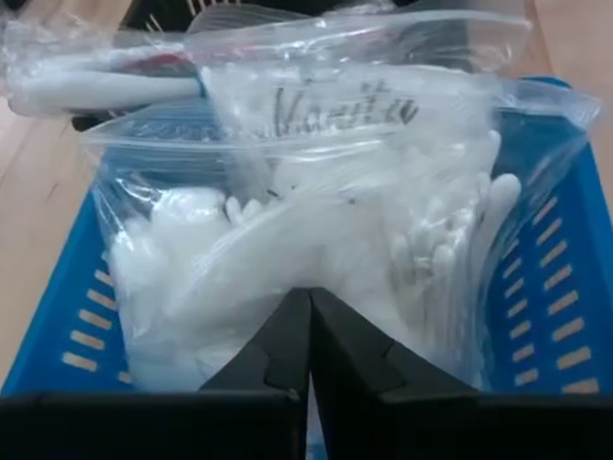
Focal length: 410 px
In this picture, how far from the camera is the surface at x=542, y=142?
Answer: I'd estimate 12.1 cm.
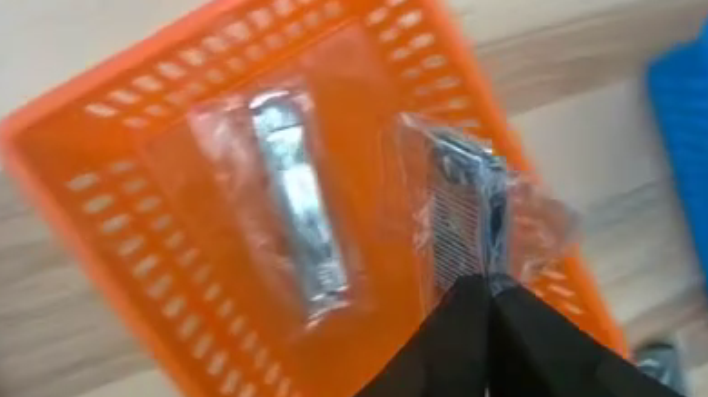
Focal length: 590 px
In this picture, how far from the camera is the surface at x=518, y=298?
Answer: I'd estimate 9.1 cm.
